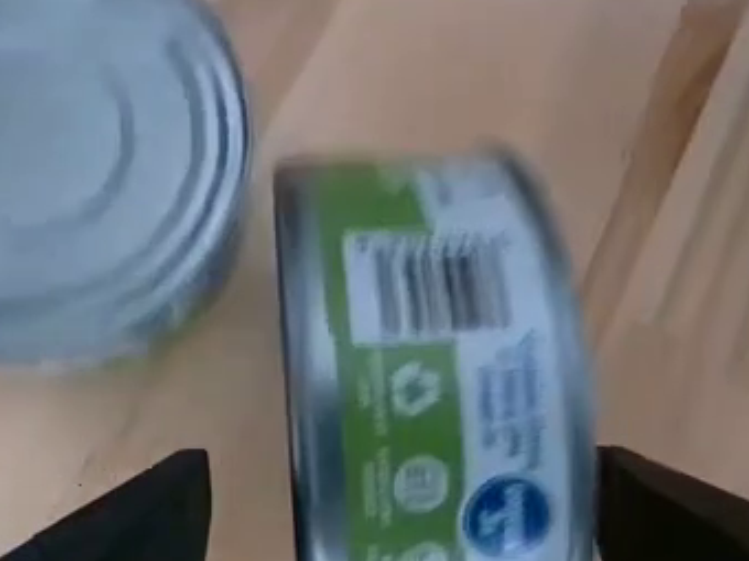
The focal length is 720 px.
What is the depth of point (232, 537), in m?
0.155
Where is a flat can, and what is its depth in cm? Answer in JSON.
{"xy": [12, 157], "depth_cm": 13.1}
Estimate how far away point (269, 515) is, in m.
0.157
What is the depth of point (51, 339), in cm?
12.8
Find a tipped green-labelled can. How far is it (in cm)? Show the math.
Location: (432, 421)
Opposite edges: (289, 429), (590, 409)
Apparent size = √((590 - 289)² + (429 - 409)²) = 302 px
Actual size ≈ 3.4 cm
Distance from the camera = focal length · actual size / apparent size = 720 · 3.4 / 302 = 8.1 cm
